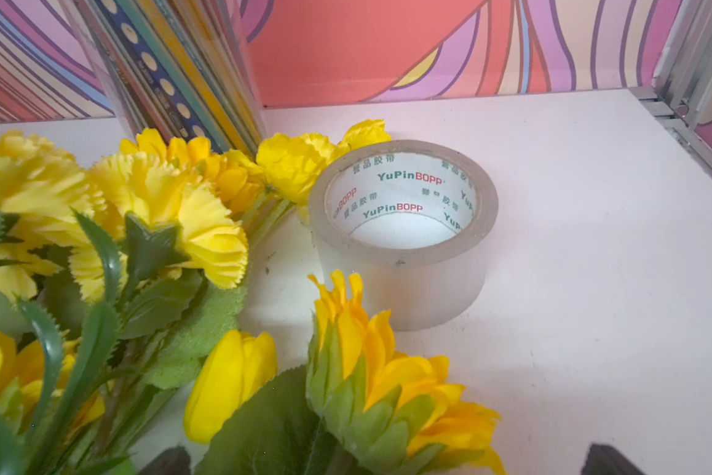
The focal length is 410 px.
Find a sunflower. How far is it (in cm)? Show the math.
Location: (396, 389)
Opposite edges: (343, 449), (436, 356)
Size in the image = √((436 - 343)² + (449 - 356)²) = 132 px
Real size ≈ 4.1 cm
Distance = focal length · real size / size in the image = 410 · 4.1 / 132 = 12.7 cm
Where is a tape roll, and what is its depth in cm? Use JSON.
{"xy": [402, 230], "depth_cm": 26.1}
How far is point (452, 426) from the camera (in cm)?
13.3
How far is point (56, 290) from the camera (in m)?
0.174
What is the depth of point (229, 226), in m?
0.178
